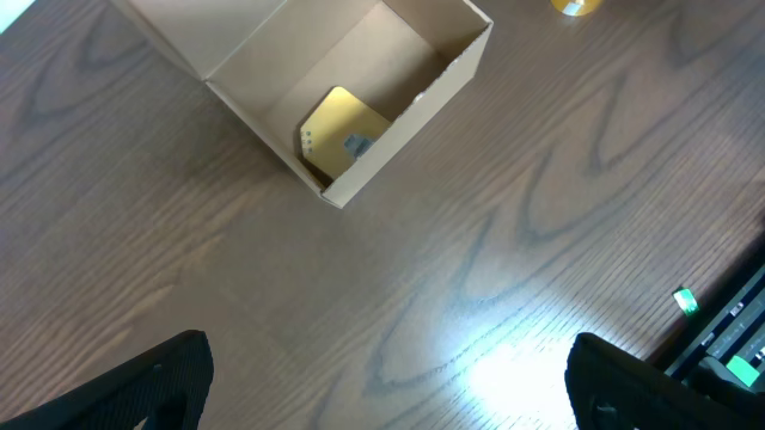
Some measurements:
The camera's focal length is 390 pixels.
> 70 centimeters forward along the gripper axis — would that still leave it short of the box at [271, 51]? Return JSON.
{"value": false}
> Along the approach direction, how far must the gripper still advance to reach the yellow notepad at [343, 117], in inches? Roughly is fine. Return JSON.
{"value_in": 13}
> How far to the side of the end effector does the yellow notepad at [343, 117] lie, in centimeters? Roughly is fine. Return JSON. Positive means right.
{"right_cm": -4}
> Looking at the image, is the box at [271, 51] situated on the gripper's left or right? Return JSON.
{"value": "left"}
